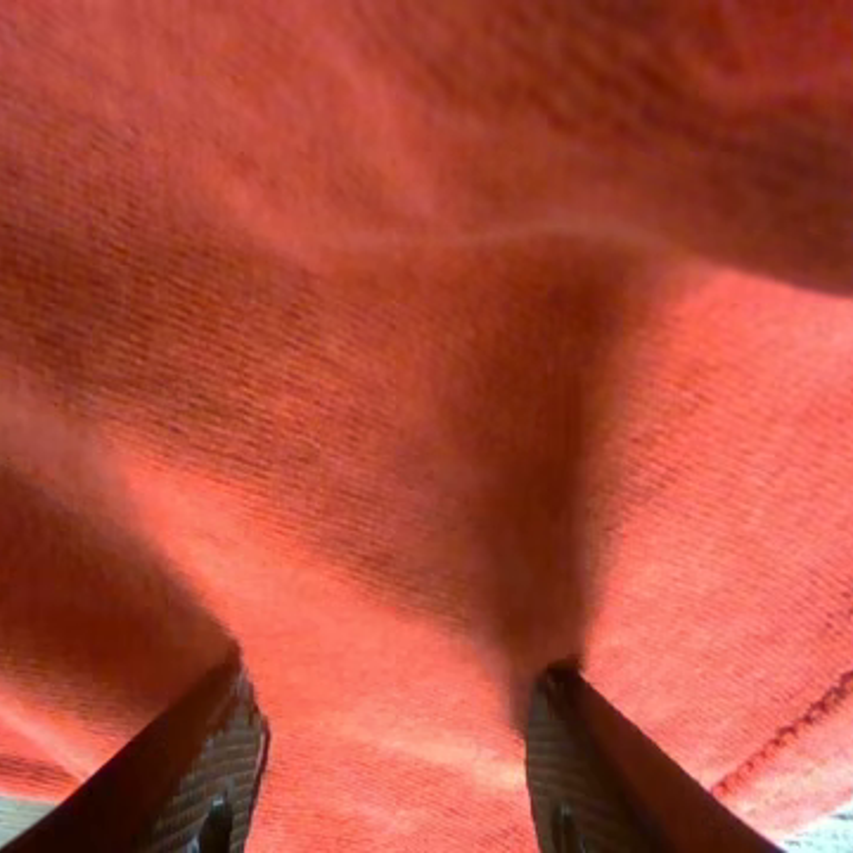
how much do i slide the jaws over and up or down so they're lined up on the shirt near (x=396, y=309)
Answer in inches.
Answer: right: 0.0, up: 2.0
